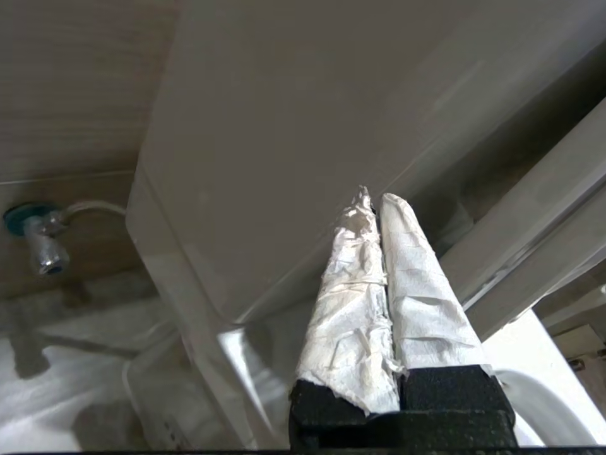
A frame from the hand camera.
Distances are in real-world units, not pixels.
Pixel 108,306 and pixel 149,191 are 451 mm apart.
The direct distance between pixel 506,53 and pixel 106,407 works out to 673 mm.
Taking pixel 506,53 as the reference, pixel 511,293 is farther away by 49 mm.
